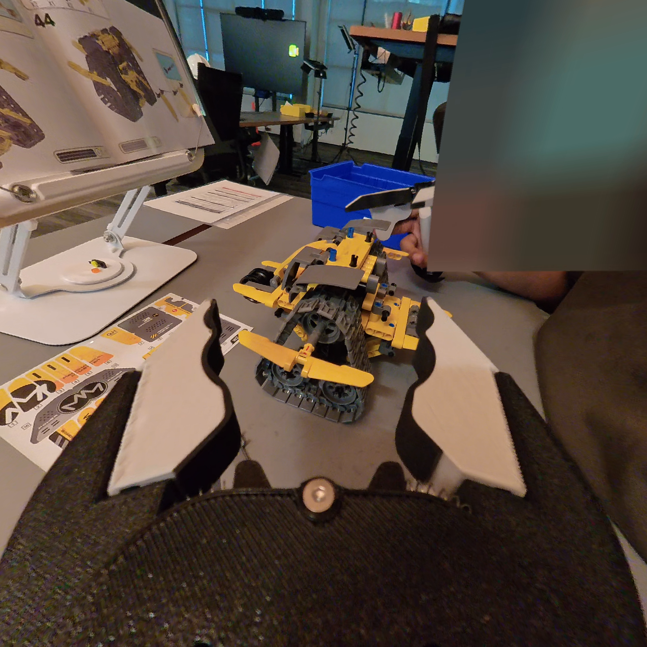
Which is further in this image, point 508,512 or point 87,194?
point 87,194

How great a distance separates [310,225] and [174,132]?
30.3 cm

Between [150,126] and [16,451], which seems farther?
[150,126]

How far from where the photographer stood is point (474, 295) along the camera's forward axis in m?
0.43

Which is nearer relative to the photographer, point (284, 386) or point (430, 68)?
point (284, 386)

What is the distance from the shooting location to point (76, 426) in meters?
0.21

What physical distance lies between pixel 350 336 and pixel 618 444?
233 millimetres

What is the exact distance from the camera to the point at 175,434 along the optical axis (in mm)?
67

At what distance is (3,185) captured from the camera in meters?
0.18

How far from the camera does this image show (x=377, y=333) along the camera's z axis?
0.739 feet

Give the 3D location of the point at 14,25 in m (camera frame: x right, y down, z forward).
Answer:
(-0.217, -0.210, 0.191)

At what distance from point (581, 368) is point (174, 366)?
35.6cm

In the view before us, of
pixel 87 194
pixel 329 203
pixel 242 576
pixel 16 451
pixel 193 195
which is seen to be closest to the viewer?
pixel 242 576

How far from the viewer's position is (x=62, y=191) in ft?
0.67

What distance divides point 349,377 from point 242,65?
6706mm

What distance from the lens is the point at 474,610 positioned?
0.04m

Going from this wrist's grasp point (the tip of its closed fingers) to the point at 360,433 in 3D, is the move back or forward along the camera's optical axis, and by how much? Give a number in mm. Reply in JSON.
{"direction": "forward", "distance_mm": 77}

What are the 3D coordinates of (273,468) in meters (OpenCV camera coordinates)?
(-0.037, 0.107, 0.200)

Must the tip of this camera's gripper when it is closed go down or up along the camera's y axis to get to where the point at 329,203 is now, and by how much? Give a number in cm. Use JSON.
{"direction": "up", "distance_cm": 22.3}

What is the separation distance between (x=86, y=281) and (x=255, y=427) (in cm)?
28.5

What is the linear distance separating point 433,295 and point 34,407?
46.0cm

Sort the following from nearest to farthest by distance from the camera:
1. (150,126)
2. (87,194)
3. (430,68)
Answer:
1. (87,194)
2. (150,126)
3. (430,68)

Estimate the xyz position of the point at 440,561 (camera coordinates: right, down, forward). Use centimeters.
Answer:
(1.9, 3.8, 4.4)

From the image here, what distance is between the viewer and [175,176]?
0.33 meters

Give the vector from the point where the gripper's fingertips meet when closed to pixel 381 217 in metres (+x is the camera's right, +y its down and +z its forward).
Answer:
(0.075, -0.122, 0.198)

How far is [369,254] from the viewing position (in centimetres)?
25.2

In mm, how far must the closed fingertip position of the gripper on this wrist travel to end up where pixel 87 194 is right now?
228
